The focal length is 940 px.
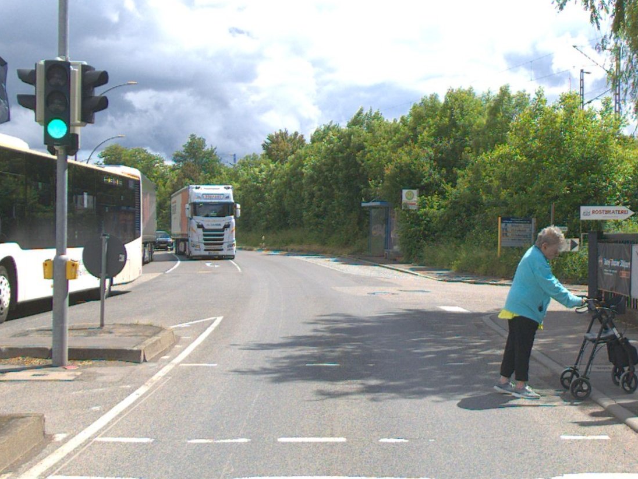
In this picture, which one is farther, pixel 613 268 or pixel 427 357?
pixel 613 268

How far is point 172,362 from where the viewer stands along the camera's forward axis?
35.9 feet

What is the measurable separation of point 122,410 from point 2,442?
1945 mm

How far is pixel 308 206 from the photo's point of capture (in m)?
74.3

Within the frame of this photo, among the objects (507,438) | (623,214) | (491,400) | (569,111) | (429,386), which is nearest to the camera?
(507,438)

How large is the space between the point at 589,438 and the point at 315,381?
11.0 ft

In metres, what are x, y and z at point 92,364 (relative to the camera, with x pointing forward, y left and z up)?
(10.62, 2.48, -1.31)

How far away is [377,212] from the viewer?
5237 centimetres

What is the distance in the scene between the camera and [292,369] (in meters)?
10.5

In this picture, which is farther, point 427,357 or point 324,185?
point 324,185

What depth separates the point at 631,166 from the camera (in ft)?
113

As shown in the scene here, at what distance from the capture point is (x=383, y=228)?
52298 millimetres

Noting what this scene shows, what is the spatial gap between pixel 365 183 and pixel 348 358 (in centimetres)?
5043

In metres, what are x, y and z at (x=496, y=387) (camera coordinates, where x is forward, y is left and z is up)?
(8.92, -1.70, -1.35)

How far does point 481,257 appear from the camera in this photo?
3637 cm

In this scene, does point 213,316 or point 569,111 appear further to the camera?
point 569,111

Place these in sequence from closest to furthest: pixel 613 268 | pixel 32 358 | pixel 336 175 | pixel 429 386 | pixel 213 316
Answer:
pixel 429 386
pixel 32 358
pixel 613 268
pixel 213 316
pixel 336 175

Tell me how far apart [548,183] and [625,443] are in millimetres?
28871

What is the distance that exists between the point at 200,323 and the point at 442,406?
8.24m

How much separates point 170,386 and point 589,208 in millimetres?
26233

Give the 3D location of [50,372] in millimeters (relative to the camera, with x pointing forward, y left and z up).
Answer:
(10204, 2820, -1331)

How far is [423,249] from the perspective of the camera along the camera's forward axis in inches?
1732

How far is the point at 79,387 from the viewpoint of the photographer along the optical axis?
925 cm
